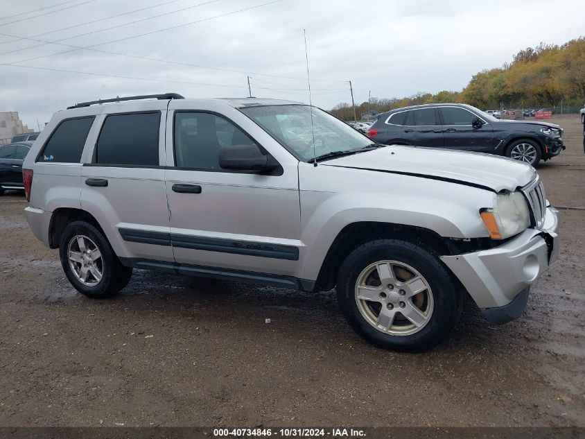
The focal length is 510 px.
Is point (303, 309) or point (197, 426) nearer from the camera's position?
point (197, 426)

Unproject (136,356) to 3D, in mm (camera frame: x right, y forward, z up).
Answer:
(-1203, 3952, -1056)

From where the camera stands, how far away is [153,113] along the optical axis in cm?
468

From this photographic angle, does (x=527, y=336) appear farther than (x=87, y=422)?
Yes

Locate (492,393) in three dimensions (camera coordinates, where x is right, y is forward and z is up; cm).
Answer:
(121, 310, -106)

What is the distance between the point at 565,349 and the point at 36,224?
16.4 feet

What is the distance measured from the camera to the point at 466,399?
3.06 m

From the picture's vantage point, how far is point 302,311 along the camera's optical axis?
4656 mm

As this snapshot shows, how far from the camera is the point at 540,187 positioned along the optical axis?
13.7 feet

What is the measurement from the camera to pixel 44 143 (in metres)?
5.38

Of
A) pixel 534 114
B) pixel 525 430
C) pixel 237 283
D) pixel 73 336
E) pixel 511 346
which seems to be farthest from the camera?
pixel 534 114

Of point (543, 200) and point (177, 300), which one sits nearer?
point (543, 200)

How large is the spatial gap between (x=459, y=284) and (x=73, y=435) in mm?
2588

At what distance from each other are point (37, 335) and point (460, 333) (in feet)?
11.8

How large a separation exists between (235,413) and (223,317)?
1581mm

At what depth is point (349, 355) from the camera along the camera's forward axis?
3.72 m

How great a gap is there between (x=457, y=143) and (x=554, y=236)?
8871mm

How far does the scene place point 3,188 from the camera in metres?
14.7

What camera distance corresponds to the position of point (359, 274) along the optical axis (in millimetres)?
3664

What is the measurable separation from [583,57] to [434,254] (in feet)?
226

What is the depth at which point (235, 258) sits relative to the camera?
4.19 meters

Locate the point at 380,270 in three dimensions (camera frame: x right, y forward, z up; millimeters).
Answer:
(620, 3615, -358)

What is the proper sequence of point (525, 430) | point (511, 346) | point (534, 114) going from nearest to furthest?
1. point (525, 430)
2. point (511, 346)
3. point (534, 114)
